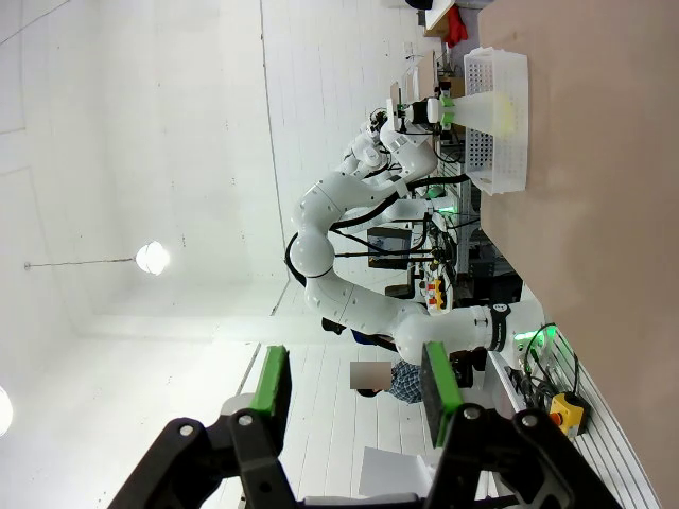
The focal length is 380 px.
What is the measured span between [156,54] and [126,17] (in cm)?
71.5

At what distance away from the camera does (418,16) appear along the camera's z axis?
12.256ft

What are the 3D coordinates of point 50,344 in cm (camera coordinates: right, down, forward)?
(-312.0, 88.1, 318.0)

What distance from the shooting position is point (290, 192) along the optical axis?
444.9cm

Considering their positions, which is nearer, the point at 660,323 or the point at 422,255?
the point at 660,323

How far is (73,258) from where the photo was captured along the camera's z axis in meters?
3.623

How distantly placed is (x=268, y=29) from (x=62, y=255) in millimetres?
3433

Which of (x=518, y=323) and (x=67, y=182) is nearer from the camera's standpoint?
(x=518, y=323)

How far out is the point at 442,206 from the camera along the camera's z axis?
203.7 centimetres

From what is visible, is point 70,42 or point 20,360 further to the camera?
point 70,42

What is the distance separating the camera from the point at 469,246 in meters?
1.967

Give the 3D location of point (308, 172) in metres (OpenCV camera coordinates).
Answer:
(-0.394, -1.048, 4.376)

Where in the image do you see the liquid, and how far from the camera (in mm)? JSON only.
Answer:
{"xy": [503, 111], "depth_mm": 623}

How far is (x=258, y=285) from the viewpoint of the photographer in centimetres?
461.6

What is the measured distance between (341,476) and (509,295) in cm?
154.0

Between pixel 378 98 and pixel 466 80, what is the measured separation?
3.660 meters

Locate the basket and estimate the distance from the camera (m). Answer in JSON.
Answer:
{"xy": [497, 169], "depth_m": 0.673}

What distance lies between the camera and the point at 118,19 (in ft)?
11.200

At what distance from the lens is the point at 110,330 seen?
3.604m
